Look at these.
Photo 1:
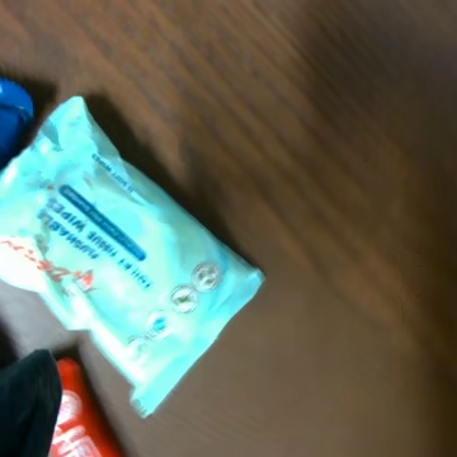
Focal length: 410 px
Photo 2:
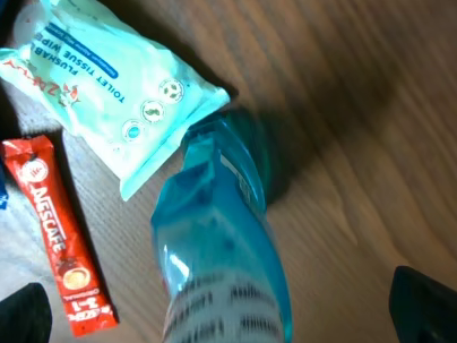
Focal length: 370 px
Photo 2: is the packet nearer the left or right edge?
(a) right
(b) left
(b)
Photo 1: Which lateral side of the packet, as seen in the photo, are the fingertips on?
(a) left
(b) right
(b)
